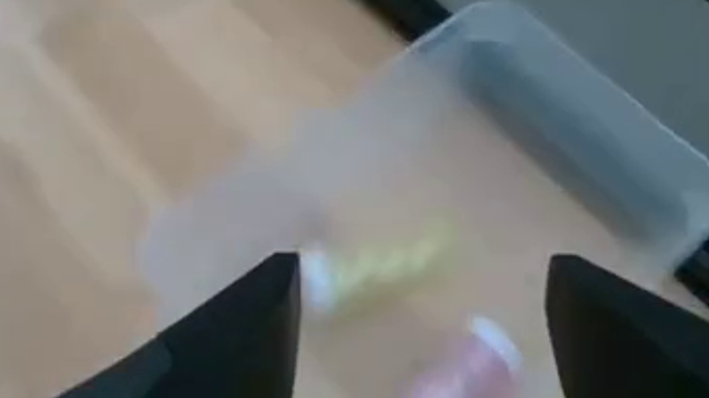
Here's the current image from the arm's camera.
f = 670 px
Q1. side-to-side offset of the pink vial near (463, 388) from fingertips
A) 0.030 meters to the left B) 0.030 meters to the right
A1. B) 0.030 meters to the right

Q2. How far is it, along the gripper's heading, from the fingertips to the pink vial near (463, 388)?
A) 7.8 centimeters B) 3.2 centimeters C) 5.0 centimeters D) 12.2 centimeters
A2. D) 12.2 centimeters

